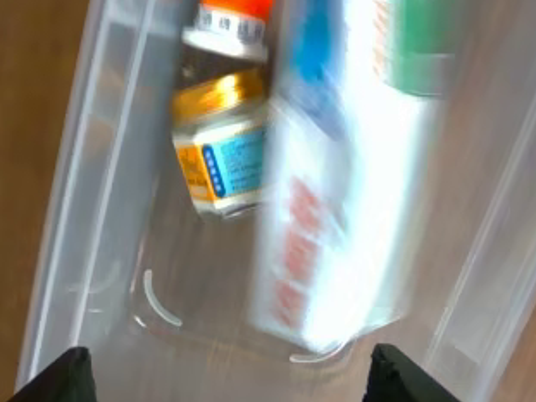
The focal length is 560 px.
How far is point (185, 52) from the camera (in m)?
0.215
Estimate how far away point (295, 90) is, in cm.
21.0
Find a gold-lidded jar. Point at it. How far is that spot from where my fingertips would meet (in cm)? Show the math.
Where the fingertips would meet: at (232, 375), depth ≈ 9.5 cm
Gold-lidded jar: at (221, 109), depth ≈ 20.4 cm
Ahead = object depth − fingertip depth = 20.4 − 9.5 = 10.9 cm
Right of the fingertips ≈ -0.5 cm
Down from the fingertips ≈ -5.8 cm
Distance = √(ahead² + right² + down²) = √(10.9² + (-0.5)² + (-5.8)²) = 12.4 cm
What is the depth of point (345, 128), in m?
0.207
